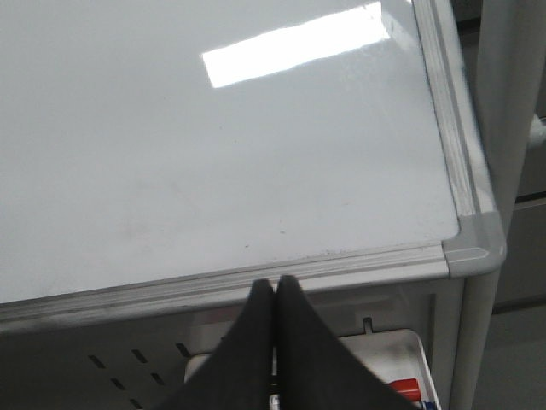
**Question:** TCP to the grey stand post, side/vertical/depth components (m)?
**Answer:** 0.102 to the right; 0.073 up; 0.092 forward

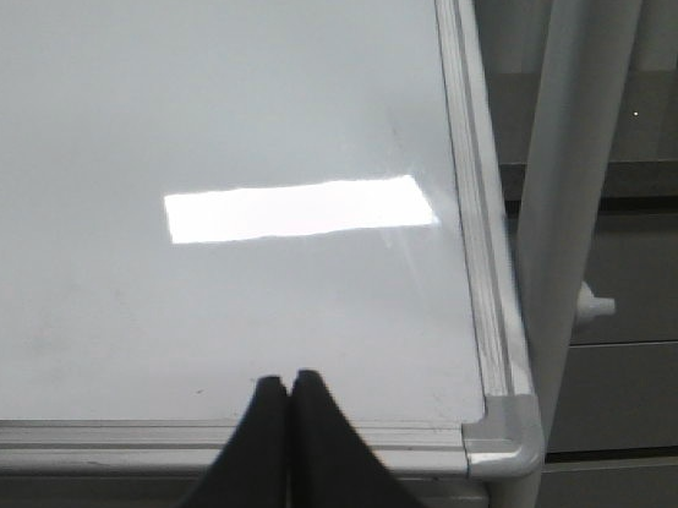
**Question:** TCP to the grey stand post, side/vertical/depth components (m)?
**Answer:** 0.095 to the right; 0.076 up; 0.101 forward

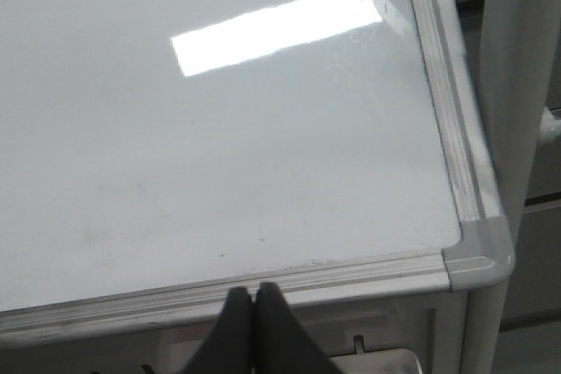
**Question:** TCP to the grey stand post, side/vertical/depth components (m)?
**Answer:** 0.100 to the right; 0.075 up; 0.090 forward

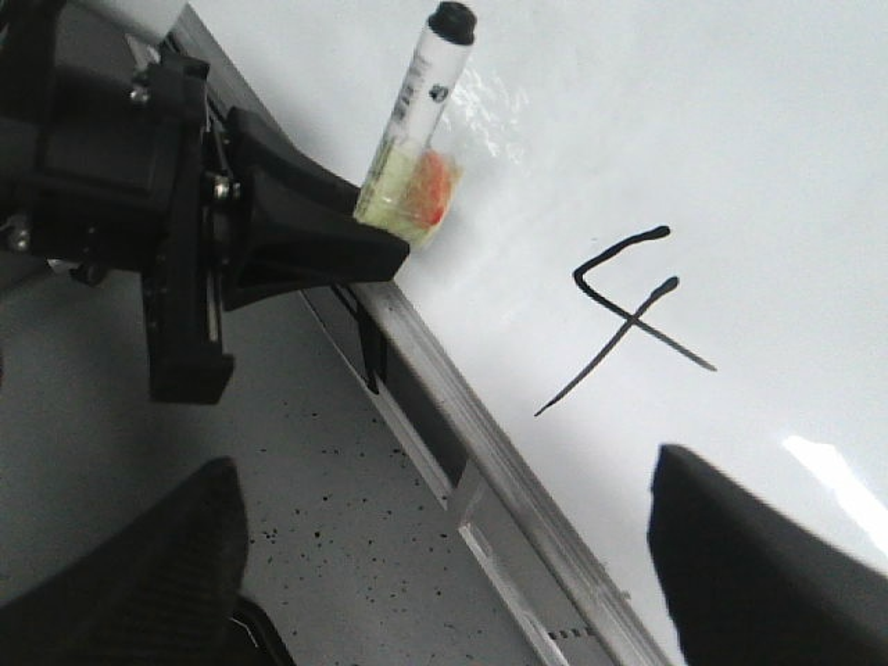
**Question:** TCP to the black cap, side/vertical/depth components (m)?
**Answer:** 0.003 to the right; 0.082 up; 0.118 forward

